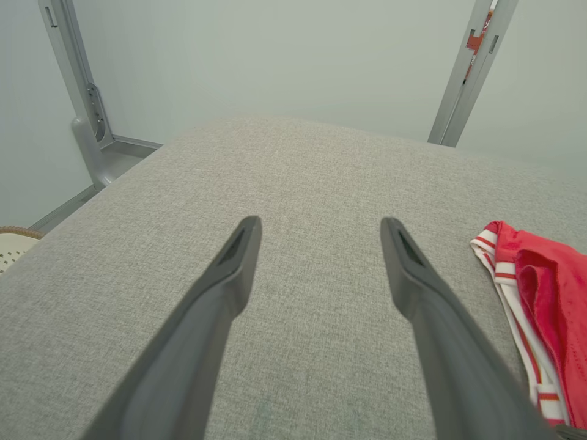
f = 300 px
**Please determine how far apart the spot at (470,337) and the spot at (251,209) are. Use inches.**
roughly 9.4 inches

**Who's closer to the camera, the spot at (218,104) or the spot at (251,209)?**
Going with the spot at (251,209).

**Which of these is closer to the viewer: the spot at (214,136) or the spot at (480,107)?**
The spot at (214,136) is closer to the camera.

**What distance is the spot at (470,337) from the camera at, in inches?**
About 2.4 inches.

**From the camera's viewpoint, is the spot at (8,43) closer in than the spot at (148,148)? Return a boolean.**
True

